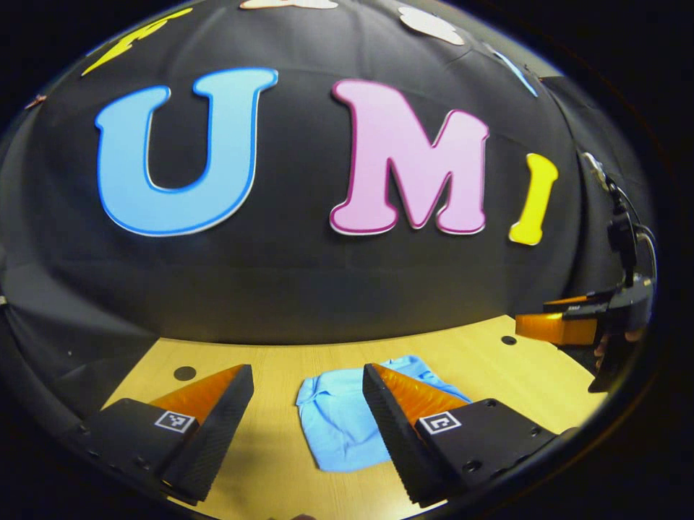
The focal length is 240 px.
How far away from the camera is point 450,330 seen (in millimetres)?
594

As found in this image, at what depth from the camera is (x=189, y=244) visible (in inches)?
12.00

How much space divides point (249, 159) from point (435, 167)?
0.305 metres

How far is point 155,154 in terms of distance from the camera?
8.84 inches

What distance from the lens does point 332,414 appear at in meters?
0.308

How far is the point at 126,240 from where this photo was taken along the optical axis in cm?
26.0

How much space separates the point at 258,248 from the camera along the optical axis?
1.117ft

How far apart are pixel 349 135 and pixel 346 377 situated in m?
0.498

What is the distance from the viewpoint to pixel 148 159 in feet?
0.732

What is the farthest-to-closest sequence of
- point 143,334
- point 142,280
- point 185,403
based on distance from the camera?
point 143,334, point 142,280, point 185,403

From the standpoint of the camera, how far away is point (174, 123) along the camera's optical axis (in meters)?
0.216

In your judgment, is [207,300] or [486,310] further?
[486,310]

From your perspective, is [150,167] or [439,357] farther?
[439,357]

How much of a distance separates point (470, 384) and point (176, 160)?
27.29 inches

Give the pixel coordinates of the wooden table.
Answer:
(274,462)

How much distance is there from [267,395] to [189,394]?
33.4 cm

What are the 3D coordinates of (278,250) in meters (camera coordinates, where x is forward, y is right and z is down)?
(0.350, -0.105, -0.016)

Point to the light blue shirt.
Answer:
[347,422]

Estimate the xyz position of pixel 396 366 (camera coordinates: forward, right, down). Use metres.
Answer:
(0.455, 0.115, 0.261)
